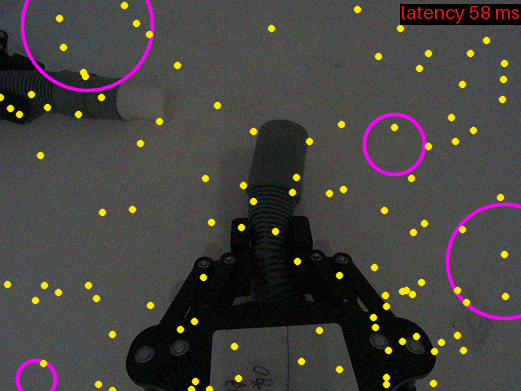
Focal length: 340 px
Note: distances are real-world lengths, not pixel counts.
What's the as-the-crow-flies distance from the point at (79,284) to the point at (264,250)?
9.9 centimeters
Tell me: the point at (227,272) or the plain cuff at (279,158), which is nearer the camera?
the point at (227,272)
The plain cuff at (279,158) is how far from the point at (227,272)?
6.5 centimeters
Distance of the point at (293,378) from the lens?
9.7 centimeters
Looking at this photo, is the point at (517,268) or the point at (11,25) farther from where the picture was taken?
the point at (11,25)
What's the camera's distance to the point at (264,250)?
15.9 centimeters
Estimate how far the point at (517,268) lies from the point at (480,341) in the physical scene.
4.5 centimeters
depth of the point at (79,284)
17.5 centimeters
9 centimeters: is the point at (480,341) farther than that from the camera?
yes
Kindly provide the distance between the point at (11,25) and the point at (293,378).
32.7 centimeters
